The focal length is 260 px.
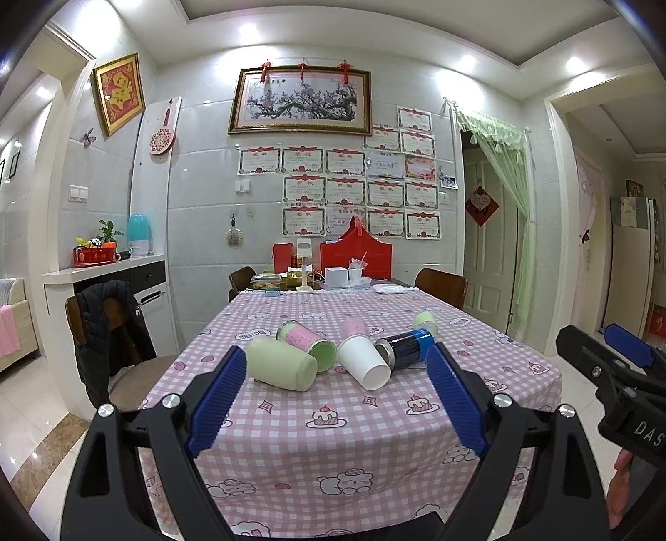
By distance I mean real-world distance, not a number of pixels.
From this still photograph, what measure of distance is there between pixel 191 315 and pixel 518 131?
10.552ft

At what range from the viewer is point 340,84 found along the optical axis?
4.750 feet

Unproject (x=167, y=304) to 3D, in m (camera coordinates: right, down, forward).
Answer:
(-1.152, 0.174, 1.477)

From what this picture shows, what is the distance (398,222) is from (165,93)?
2.101m

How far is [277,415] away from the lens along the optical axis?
32.0 centimetres

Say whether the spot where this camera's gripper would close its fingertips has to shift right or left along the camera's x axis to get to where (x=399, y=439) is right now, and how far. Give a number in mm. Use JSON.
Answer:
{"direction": "right", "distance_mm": 84}

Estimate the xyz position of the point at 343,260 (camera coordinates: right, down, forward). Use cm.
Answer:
(4.1, -10.5, 144.8)

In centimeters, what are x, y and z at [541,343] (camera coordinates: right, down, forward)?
(192.5, 60.1, 178.0)

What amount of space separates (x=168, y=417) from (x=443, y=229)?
1.910 m

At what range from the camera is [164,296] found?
56.94 inches

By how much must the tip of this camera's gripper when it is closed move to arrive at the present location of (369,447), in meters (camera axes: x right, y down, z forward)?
(0.043, 0.184, 0.149)

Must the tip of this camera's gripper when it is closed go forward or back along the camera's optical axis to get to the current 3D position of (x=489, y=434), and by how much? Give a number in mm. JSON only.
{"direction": "back", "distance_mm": 68}

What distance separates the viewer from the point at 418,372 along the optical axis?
1.455ft

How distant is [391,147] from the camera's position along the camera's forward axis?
5.210 feet

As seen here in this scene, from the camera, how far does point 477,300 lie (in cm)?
243.8

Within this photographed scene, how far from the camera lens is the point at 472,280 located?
8.143 feet

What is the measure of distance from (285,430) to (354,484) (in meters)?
0.146

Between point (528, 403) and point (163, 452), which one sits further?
point (528, 403)

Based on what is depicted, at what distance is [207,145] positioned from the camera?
141.6cm

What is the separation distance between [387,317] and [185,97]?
80.07 inches

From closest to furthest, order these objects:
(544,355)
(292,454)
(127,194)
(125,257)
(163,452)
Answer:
(163,452) → (292,454) → (125,257) → (127,194) → (544,355)

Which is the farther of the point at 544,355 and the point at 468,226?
the point at 468,226

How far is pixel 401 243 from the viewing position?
170.1 cm

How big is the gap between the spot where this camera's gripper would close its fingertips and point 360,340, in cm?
32.5

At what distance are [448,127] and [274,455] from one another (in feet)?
7.136

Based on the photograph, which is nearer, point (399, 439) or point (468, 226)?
point (399, 439)

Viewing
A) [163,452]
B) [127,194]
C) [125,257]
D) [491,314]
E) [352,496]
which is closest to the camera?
[163,452]
